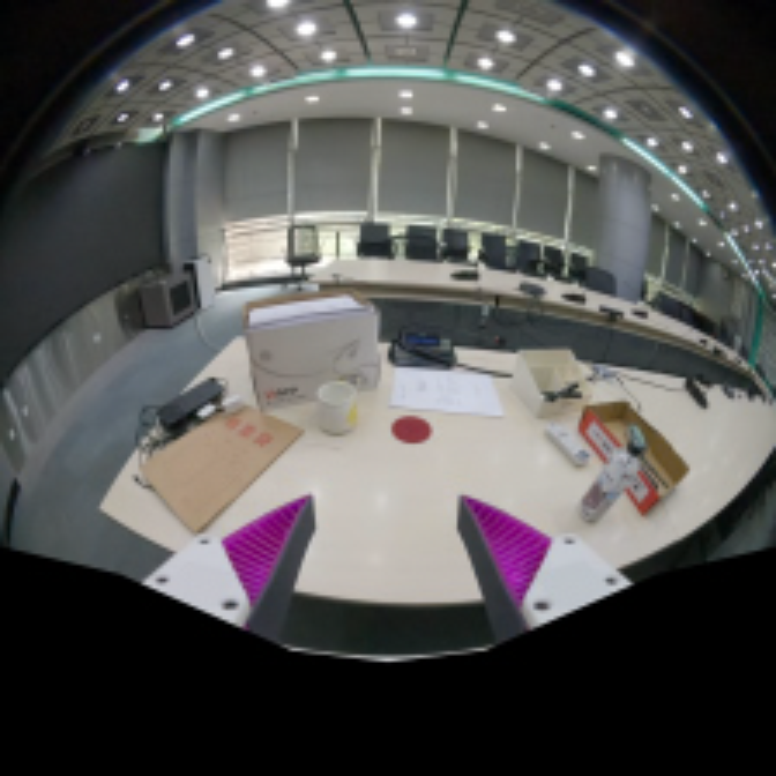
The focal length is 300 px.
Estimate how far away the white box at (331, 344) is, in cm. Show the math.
Physical size: about 29.5 cm
Edge pixels: (251, 357), (375, 338)
Size in pixels = sqrt((375 - 251)^2 + (357 - 338)^2) = 125 px
Distance = focal length * physical size / size in pixels = 300 * 29.5 / 125 = 70.8 cm
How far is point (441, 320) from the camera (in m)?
2.249
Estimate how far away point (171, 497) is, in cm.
44.3
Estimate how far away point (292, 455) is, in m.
0.596
